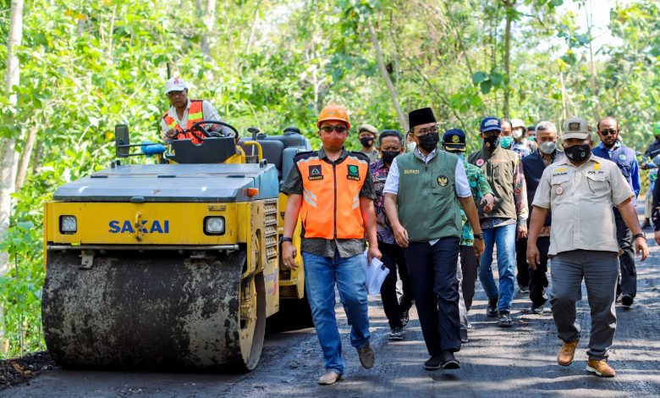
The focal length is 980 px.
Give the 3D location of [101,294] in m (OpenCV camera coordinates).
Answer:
(-1.64, 0.68, 7.06)

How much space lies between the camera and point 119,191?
23.4ft

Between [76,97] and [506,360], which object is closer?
[506,360]

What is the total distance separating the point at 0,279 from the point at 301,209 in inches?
209

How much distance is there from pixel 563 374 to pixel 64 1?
545 inches

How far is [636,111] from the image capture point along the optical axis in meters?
31.3

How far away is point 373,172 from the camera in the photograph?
9.48 metres

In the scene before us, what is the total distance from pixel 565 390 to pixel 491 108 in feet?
57.1

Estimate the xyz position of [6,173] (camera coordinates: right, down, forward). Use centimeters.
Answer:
(-520, -41, 1580)

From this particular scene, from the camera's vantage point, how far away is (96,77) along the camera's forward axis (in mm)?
16859

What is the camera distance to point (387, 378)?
714cm

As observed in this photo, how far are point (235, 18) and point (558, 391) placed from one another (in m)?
26.5

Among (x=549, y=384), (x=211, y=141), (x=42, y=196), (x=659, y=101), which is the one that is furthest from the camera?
(x=659, y=101)

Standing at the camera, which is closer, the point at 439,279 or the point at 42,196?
the point at 439,279

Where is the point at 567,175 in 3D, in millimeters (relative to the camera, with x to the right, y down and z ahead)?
(1789, -175, 7406)

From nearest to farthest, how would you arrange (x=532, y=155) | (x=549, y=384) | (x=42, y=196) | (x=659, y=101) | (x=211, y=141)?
1. (x=549, y=384)
2. (x=211, y=141)
3. (x=532, y=155)
4. (x=42, y=196)
5. (x=659, y=101)

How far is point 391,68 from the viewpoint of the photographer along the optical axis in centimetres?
2338

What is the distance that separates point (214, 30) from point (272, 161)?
66.1 feet

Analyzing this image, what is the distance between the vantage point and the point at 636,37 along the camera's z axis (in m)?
27.8

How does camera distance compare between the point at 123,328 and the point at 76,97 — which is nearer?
the point at 123,328

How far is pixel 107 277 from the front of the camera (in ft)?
23.4

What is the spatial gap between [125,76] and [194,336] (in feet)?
36.1

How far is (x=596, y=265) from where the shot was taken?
7.21 meters
